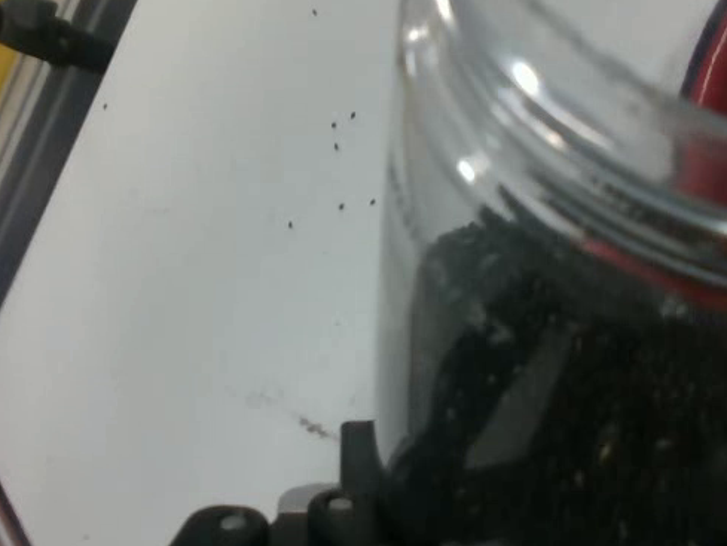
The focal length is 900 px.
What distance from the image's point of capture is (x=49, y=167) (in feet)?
2.28

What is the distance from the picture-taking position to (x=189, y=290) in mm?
477

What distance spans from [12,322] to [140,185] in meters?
0.15

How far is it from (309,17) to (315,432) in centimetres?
19.8

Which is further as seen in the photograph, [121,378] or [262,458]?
[121,378]

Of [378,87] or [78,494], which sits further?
[78,494]

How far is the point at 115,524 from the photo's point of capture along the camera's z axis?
0.50 metres

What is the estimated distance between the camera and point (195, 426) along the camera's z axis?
46.4 cm

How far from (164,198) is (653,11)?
0.916 ft

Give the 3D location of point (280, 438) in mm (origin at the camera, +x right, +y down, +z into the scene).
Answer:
(-39, 78, 423)

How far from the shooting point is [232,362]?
0.45 m

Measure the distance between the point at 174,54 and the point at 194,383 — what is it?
18.3cm

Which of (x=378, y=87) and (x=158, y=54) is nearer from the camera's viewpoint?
(x=378, y=87)

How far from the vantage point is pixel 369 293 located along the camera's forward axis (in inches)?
15.56

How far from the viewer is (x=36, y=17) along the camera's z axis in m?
0.54

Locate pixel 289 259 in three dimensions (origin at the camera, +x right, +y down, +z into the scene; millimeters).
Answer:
(-36, -6, 430)

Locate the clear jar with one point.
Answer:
(593, 317)

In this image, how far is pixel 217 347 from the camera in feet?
1.50
